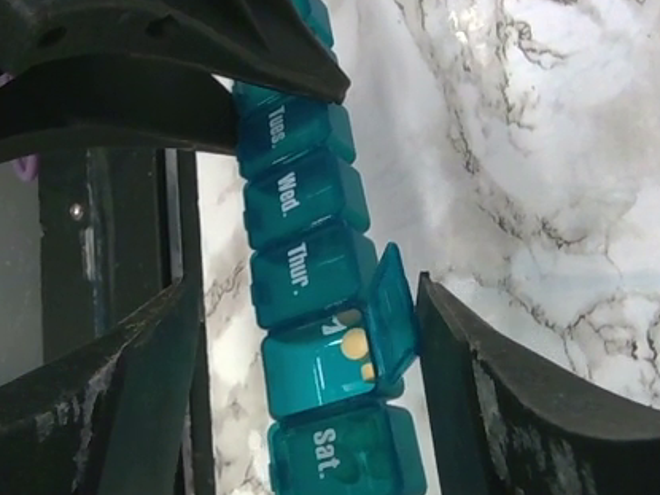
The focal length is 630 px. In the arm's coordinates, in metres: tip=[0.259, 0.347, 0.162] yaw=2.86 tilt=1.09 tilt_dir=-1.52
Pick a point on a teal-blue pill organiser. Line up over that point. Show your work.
Teal-blue pill organiser: at (350, 354)
Spot straight below the gripper: (384, 295)
Offset right in the picture ≈ -0.009 m
Offset up in the picture ≈ -0.016 m
Picture right, in the arm's axes = (cos(yaw), sin(yaw)) = (cos(2.86), sin(2.86)) = (-0.961, 0.278)
Picture up, in the arm's axes = (-sin(yaw), cos(yaw)) = (-0.278, -0.961)
Move = offset right · picture right + offset up · picture up = -0.009 · (-0.961, 0.278) + (-0.016) · (-0.278, -0.961) = (0.013, 0.013) m
Goal = tip + move = (0.259, 0.347) + (0.013, 0.013) = (0.272, 0.360) m
Length of the move = √(0.013² + 0.013²) = 0.018 m
Lined up already (within 0.02 m)? 0.018 < 0.02, so yes
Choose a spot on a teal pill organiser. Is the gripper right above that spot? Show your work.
Teal pill organiser: at (304, 194)
Spot straight below the gripper: (384, 295)
Offset right in the picture ≈ -0.033 m
Offset up in the picture ≈ 0.033 m
Picture right, in the arm's axes = (cos(yaw), sin(yaw)) = (cos(2.86), sin(2.86)) = (-0.961, 0.278)
Picture up, in the arm's axes = (-sin(yaw), cos(yaw)) = (-0.278, -0.961)
Move = offset right · picture right + offset up · picture up = -0.033 · (-0.961, 0.278) + 0.033 · (-0.278, -0.961) = (0.023, -0.041) m
Goal = tip + move = (0.259, 0.347) + (0.023, -0.041) = (0.282, 0.306) m
Length of the move = √(0.023² + (-0.041)²) = 0.047 m
Lined up (within 0.02 m)? 0.047 ≥ 0.02, so no
